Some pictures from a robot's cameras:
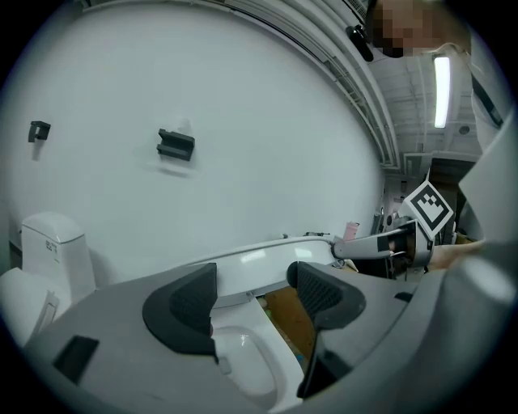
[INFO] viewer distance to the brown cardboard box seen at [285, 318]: 66 centimetres
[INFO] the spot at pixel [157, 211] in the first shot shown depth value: 53 centimetres
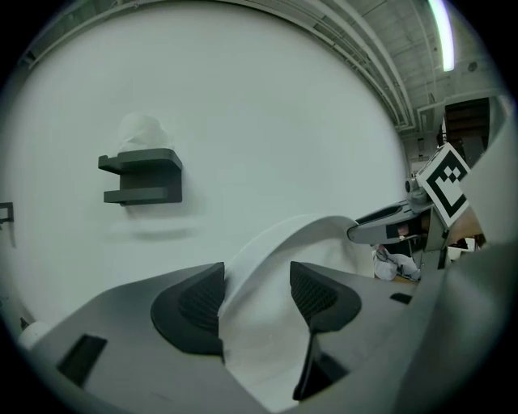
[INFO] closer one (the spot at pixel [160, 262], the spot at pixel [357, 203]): the spot at pixel [160, 262]
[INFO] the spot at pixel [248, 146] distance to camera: 33 centimetres
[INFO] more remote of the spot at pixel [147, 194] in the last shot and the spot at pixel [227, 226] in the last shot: the spot at pixel [227, 226] in the last shot
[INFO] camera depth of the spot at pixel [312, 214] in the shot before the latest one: 106 centimetres
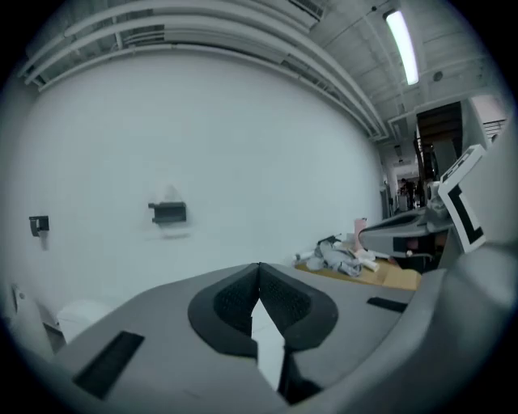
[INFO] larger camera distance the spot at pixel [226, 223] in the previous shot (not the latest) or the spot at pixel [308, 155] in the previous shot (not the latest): the spot at pixel [308, 155] in the previous shot (not the latest)
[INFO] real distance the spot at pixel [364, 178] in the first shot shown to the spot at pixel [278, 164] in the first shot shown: 183 centimetres
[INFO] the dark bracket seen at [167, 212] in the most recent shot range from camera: 56 centimetres
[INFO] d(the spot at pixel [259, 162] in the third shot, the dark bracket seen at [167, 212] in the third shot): 64 centimetres
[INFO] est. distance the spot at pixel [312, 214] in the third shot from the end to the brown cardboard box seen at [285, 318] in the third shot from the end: 87 centimetres
